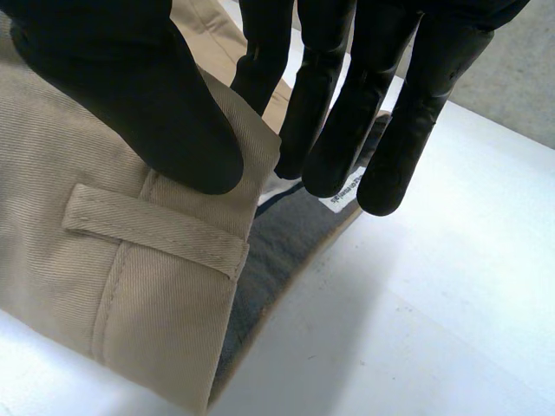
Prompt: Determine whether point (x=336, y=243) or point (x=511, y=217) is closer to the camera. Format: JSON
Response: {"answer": "point (x=336, y=243)"}

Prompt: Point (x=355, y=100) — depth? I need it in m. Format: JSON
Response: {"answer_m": 0.124}

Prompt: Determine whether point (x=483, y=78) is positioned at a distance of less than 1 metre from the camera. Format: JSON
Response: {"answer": true}

